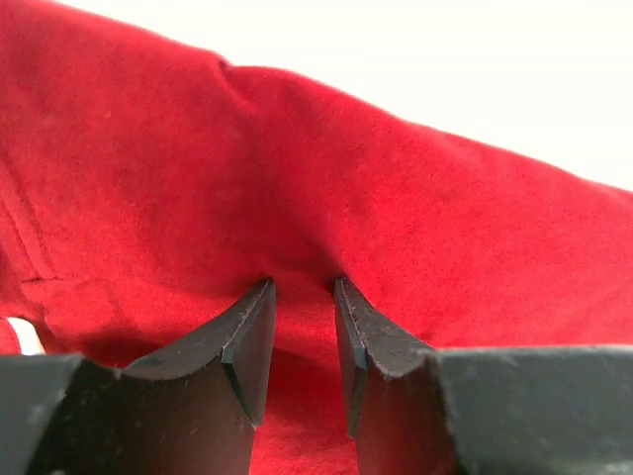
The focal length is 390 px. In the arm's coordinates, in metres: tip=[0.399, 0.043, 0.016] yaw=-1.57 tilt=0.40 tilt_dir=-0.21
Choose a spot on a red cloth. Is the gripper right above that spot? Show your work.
Red cloth: pixel (416, 197)
Going straight down, the gripper lands at: (304, 285)
Offset right in the image: about 0.039 m
Offset up in the image: about 0.037 m
Image right, in the arm's axes = (cos(yaw), sin(yaw)) = (cos(-1.57), sin(-1.57)) = (0.001, -1.000)
Image up, in the arm's axes = (-sin(yaw), cos(yaw)) = (1.000, 0.001)
Move = offset right * image right + offset up * image up = 0.039 * (0.001, -1.000) + 0.037 * (1.000, 0.001) = (0.037, -0.039) m
New position = tip + move = (0.399, 0.043) + (0.037, -0.039) = (0.436, 0.004) m
Distance to move = sqrt(0.037^2 + (-0.039)^2) = 0.054 m
Lined up (within 0.02 m)? 0.054 >= 0.02, so no
